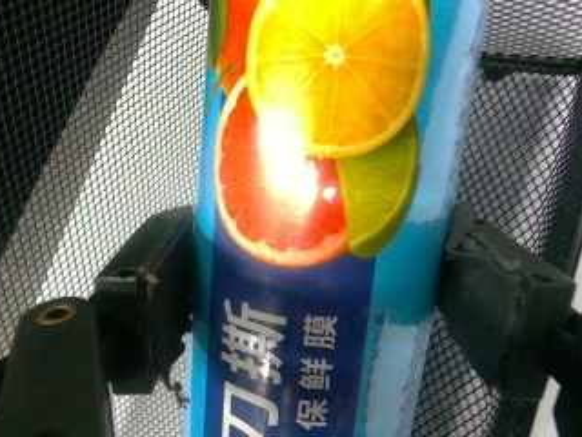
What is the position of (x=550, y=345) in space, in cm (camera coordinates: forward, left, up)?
(7.0, -4.5, -2.2)

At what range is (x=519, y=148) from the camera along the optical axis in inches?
6.79

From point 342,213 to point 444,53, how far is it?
1.24 inches

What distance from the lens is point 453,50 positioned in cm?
6.8

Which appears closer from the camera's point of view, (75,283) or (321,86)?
(321,86)

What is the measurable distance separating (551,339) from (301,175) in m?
0.052

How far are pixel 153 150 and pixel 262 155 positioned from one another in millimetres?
199

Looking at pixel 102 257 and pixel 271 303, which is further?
pixel 102 257

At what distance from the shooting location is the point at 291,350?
7.4 centimetres

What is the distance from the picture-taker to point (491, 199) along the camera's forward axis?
0.565 ft

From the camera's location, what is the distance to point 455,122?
0.239 feet

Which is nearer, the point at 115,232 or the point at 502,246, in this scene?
the point at 502,246

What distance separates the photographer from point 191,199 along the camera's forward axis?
0.752 feet

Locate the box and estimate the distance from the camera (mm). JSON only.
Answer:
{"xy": [324, 226], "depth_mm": 70}

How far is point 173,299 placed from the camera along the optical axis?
79 millimetres

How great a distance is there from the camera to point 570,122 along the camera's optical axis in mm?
157

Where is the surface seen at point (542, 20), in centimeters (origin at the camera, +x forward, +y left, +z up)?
(15.6, -9.7, 7.6)

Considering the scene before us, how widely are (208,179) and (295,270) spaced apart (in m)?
0.024
